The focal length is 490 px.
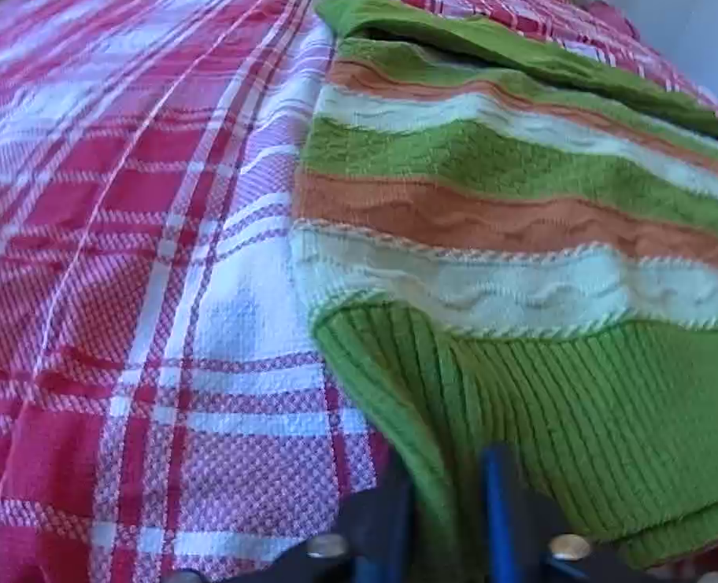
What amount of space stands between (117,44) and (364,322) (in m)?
0.357

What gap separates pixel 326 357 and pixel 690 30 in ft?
7.125

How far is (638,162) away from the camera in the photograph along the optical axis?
0.734 ft

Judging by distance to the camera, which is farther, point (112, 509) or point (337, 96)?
point (337, 96)

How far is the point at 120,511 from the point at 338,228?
0.338 ft

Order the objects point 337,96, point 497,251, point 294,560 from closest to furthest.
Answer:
1. point 294,560
2. point 497,251
3. point 337,96

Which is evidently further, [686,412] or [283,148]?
[283,148]

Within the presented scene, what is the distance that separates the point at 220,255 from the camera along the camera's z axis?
0.507 feet

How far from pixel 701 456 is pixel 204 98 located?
0.896 ft

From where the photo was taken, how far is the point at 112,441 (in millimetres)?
111

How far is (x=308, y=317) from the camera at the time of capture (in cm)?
12.2

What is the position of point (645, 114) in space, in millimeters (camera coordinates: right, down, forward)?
(220, -149, 316)

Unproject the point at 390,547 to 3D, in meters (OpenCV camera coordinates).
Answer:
(0.004, 0.043, 0.073)

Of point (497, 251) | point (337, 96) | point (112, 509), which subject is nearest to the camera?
point (112, 509)

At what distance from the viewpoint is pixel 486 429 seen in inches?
4.26

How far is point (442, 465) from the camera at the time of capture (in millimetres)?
94

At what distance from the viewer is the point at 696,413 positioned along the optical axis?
0.116 meters

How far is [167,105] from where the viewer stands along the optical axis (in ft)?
0.756

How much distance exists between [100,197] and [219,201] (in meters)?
0.053

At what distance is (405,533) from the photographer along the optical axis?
77 millimetres

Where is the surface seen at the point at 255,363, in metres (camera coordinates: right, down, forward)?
(-0.028, 0.019, 0.125)

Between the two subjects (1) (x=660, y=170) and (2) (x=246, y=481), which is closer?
(2) (x=246, y=481)

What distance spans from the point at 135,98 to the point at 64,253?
128 mm
